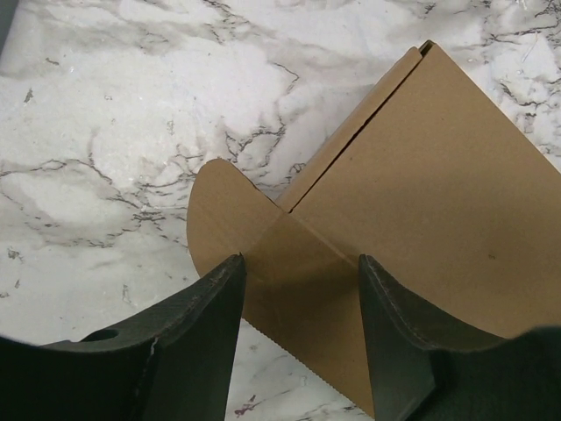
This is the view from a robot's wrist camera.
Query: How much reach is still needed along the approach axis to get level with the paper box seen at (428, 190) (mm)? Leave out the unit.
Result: 26
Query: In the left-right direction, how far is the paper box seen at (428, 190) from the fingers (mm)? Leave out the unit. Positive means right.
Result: 52
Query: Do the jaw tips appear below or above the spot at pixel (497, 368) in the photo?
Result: above
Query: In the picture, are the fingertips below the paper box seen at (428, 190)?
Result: yes
